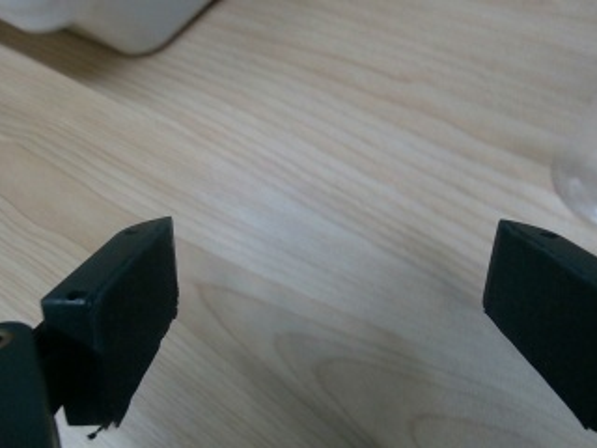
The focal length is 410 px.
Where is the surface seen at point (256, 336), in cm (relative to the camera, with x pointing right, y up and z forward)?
(-1.3, -3.5, 12.5)

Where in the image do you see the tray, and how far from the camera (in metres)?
(127, 25), 0.172 metres

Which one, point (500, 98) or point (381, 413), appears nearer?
point (381, 413)

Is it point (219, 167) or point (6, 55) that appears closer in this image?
point (219, 167)

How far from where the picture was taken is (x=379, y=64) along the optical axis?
191 millimetres

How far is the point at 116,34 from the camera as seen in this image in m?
0.174

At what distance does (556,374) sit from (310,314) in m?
0.069

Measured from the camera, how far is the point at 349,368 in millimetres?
120

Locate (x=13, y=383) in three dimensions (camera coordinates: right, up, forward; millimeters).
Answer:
(-36, -20, 51)

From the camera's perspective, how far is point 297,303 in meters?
0.131

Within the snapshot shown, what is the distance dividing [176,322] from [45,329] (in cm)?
6.7

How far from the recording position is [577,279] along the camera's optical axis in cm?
7.2

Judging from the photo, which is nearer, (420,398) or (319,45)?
(420,398)

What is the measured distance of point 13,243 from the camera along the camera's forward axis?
0.470ft

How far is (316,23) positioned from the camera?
20.8cm

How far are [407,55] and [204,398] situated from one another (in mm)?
172

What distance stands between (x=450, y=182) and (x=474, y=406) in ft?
0.259

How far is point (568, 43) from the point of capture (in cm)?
19.7
